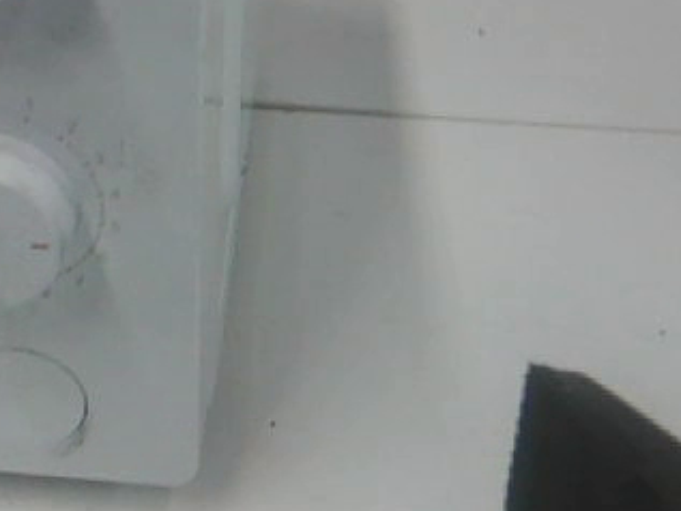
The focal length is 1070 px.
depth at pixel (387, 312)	39.5 centimeters.
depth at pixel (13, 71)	21.7 centimeters.
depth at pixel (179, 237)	24.3 centimeters.
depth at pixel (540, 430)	11.7 centimeters.
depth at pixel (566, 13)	63.5 centimeters.
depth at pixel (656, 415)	36.8 centimeters.
